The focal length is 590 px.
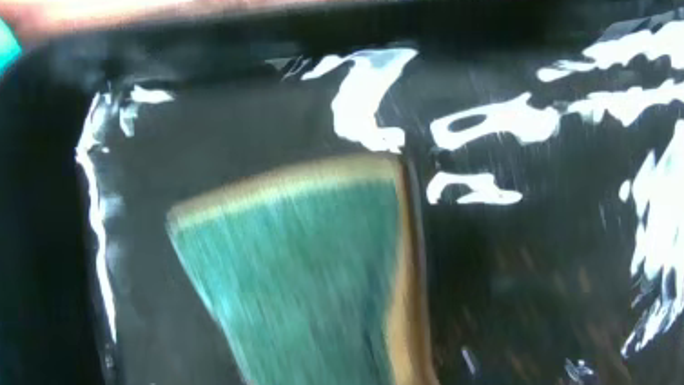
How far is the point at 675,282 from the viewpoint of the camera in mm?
144

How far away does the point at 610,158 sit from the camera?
0.146 metres

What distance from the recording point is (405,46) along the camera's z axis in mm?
147

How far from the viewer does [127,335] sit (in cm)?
15.9

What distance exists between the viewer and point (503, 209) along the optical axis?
14.9 cm

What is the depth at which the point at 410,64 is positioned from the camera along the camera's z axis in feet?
0.494

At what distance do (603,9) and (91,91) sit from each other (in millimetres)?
127

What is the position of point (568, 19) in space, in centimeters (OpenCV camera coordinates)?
(5.1, -3.9, 13.4)

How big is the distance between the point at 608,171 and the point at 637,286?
29mm

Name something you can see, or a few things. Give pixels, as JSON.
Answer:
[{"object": "green-and-yellow sponge", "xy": [309, 338]}]

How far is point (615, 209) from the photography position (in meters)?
0.146

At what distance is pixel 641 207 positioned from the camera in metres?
0.145

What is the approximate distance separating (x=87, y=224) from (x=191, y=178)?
0.032 m

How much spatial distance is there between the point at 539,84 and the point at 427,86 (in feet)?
0.091

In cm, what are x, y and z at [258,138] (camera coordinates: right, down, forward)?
(-2.2, -1.4, 15.5)
